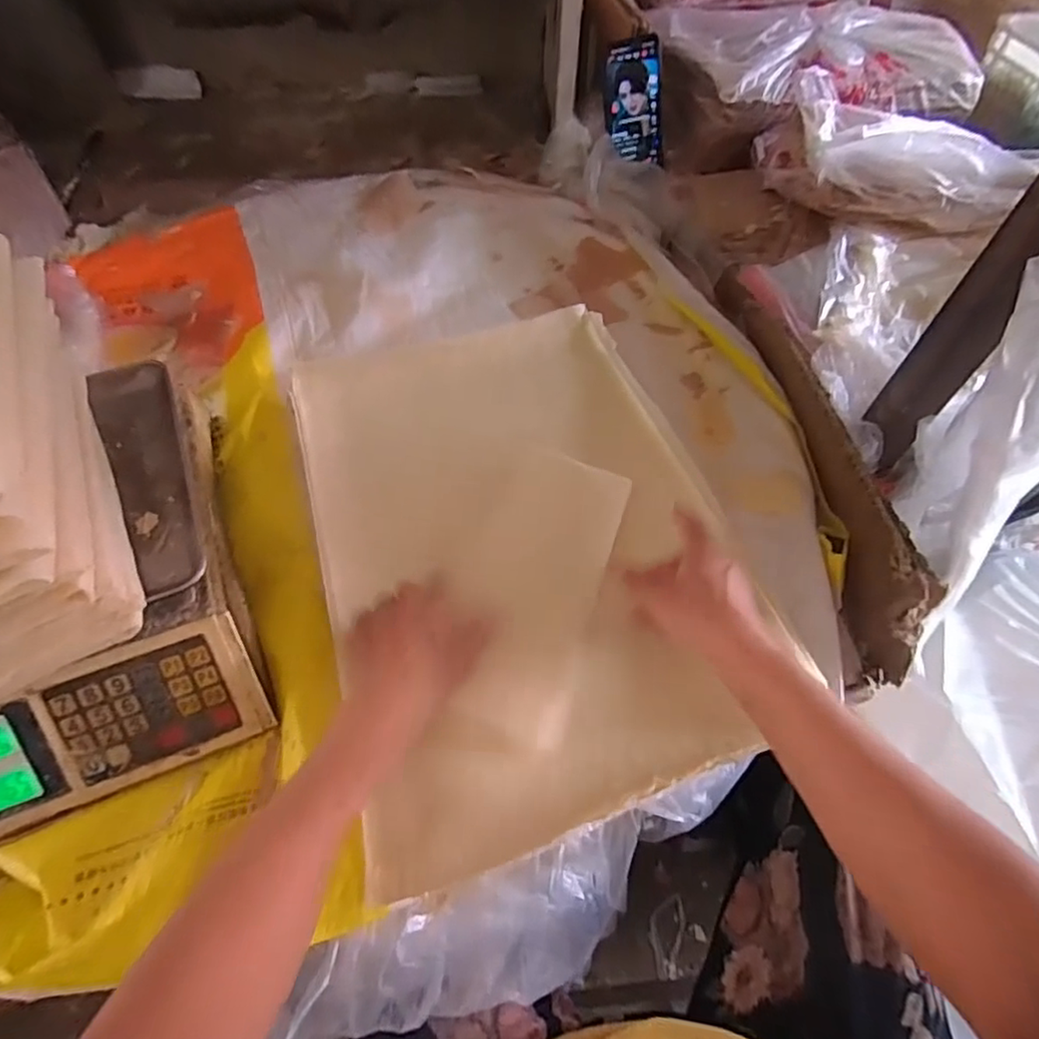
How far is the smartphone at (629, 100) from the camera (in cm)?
77.8
